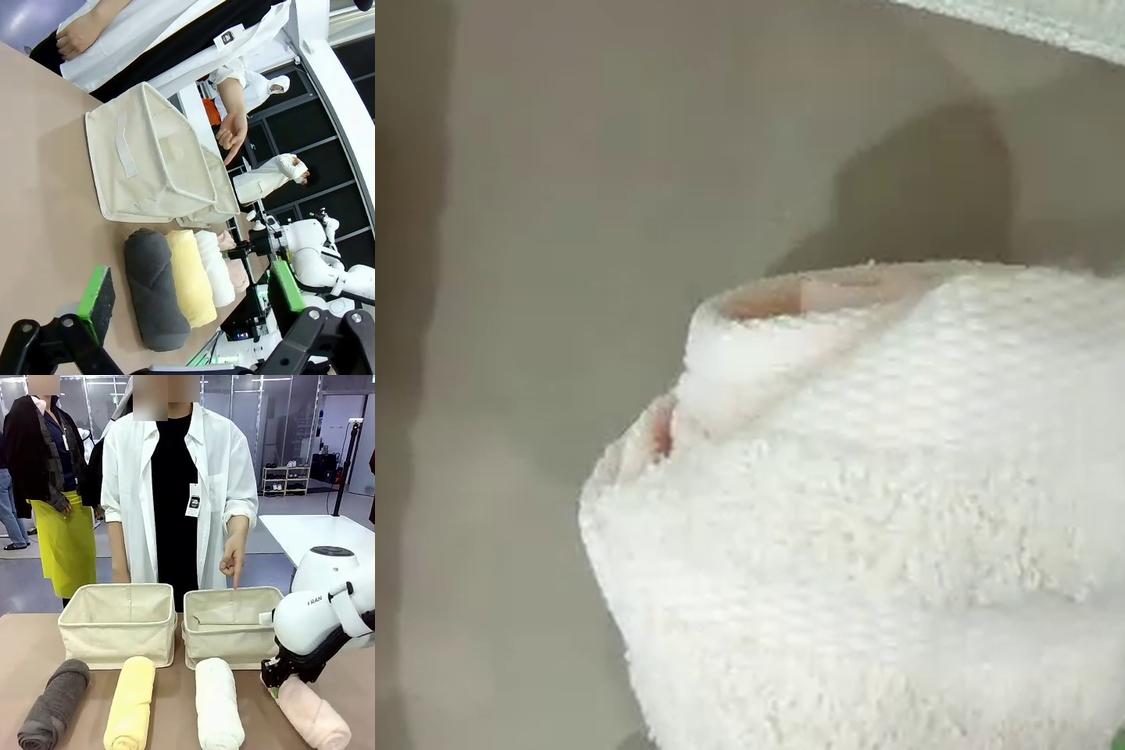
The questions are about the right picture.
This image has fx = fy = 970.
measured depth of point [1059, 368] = 8.9cm
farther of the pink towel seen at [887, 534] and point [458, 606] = point [458, 606]
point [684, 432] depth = 10.6cm
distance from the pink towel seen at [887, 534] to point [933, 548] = 0.4cm
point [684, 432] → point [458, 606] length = 11.7cm
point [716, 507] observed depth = 9.7cm
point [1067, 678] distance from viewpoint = 9.1cm
